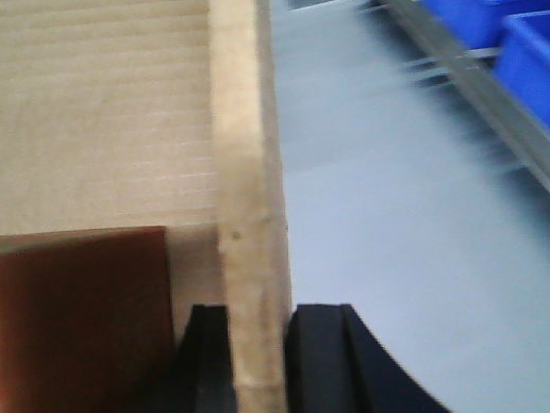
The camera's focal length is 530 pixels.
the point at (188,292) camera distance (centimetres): 24.1
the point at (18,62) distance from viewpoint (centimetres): 26.8
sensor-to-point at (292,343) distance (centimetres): 9.0
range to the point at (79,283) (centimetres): 11.1
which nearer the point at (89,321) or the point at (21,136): point at (89,321)
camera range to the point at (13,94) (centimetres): 26.6
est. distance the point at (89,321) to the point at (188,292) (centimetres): 12.7
